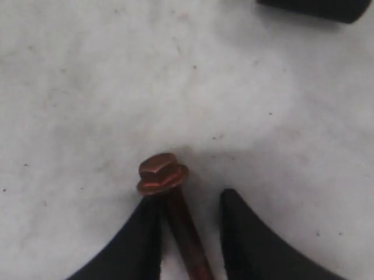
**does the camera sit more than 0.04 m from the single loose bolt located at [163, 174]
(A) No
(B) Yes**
(B)

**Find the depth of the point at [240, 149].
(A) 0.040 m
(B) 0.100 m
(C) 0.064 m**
(B)

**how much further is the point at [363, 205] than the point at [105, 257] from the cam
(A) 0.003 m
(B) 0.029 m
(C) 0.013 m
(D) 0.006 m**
(B)

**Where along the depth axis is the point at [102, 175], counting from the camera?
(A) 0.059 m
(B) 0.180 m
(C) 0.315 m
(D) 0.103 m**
(D)

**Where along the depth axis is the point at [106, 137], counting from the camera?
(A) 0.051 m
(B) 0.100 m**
(B)

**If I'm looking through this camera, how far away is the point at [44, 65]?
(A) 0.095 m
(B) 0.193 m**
(A)

